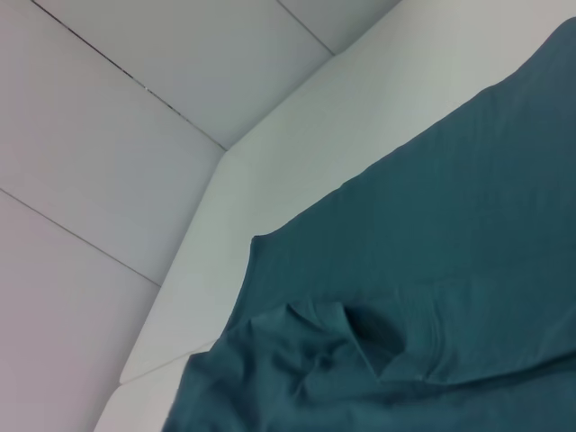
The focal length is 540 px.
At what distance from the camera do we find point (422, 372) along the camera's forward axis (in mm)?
387

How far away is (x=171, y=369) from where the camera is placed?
0.773 metres

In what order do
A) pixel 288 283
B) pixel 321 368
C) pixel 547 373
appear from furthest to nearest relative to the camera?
pixel 288 283 → pixel 321 368 → pixel 547 373

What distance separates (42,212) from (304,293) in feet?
1.996

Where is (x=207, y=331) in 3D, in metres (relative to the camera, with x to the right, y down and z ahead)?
(-0.117, 0.155, 0.748)

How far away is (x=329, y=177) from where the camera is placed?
2.386ft

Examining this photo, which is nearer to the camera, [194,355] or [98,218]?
[194,355]

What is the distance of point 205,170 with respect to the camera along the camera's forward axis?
4.109 feet

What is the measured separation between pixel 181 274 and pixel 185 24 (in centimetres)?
47.8

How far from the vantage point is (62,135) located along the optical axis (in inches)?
40.96

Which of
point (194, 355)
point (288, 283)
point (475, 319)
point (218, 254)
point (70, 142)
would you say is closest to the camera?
point (475, 319)

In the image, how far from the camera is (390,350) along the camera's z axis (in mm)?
426

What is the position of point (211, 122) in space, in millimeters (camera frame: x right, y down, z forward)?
(-183, -215, 1231)

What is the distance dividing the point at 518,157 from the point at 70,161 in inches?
33.34

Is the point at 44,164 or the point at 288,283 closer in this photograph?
the point at 288,283

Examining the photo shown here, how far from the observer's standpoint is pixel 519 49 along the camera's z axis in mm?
541

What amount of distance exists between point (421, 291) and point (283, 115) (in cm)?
72.8

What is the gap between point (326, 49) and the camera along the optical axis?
106.0 centimetres

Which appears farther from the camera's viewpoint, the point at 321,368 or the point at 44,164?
the point at 44,164

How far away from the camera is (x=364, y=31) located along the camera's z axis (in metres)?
1.015

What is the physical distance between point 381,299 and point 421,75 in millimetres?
341

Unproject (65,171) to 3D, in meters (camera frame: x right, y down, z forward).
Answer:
(-0.425, -0.087, 1.025)

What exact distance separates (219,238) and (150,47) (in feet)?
1.413
